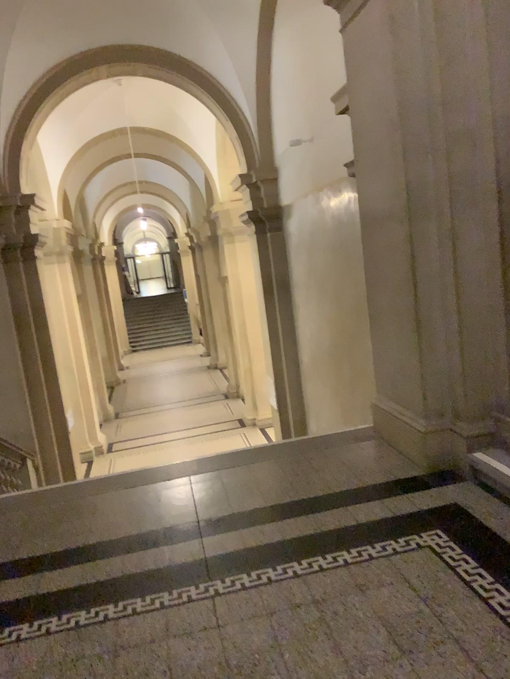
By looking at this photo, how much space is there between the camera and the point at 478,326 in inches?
124

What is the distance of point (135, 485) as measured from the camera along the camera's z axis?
3771 millimetres

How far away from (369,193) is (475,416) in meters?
1.50

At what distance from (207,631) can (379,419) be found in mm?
2194

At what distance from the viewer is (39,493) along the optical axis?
3.83 meters

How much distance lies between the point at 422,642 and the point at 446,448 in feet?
4.74

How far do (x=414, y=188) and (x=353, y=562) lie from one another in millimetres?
2058

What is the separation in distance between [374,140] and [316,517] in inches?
87.7

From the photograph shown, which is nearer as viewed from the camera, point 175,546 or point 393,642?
point 393,642

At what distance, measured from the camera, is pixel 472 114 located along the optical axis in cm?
296

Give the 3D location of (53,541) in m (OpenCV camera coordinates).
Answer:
(-1.12, 1.12, 3.12)

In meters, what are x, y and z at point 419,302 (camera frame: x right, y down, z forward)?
(0.97, -0.21, 3.35)

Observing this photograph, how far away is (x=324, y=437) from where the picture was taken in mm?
4293

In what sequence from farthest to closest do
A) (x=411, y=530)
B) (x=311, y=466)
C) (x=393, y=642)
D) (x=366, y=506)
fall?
1. (x=311, y=466)
2. (x=366, y=506)
3. (x=411, y=530)
4. (x=393, y=642)

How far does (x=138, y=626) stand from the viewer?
2.32 metres

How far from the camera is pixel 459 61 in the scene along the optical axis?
9.65 feet

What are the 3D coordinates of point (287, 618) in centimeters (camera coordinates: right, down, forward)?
(12, 111, 224)

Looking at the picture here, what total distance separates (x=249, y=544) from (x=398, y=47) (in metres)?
2.77

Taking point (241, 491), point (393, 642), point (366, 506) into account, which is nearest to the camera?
point (393, 642)

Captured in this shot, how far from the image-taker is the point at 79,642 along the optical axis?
228 centimetres

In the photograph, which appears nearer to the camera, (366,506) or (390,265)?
(366,506)

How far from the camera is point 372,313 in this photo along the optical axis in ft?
12.7
